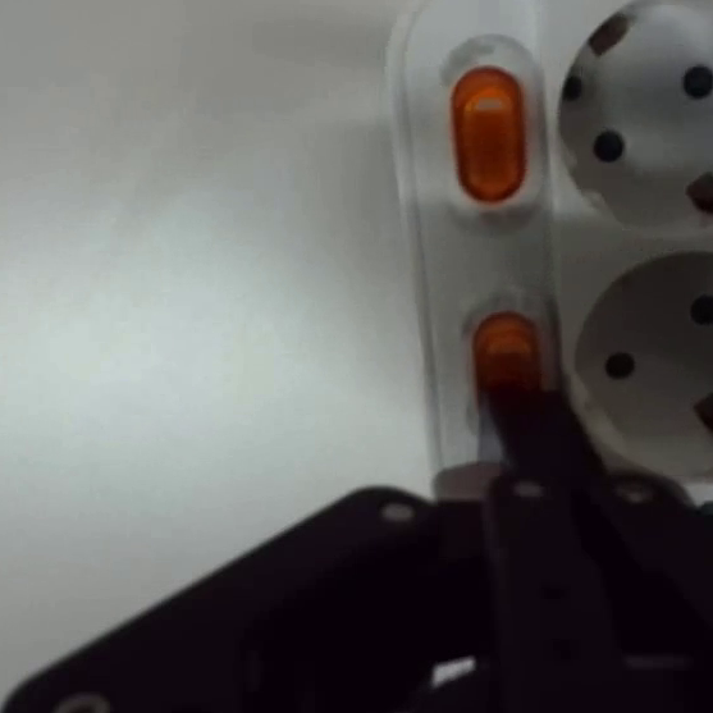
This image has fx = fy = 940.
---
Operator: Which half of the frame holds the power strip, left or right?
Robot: right
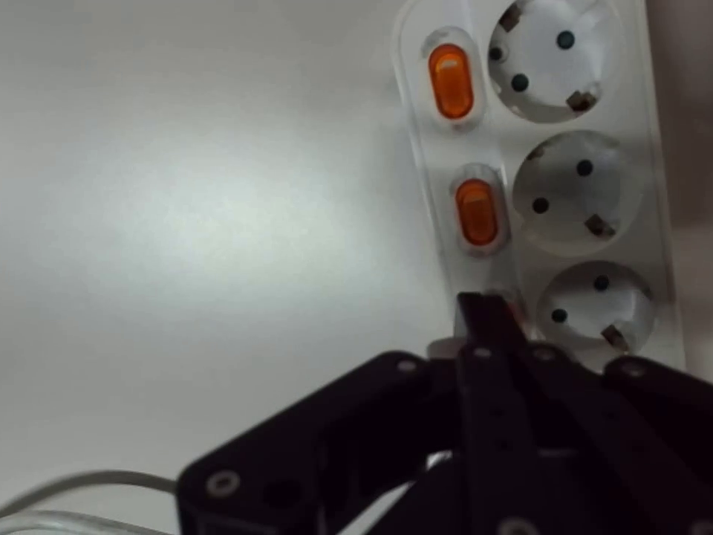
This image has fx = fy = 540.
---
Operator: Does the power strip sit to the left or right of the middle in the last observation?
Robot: right
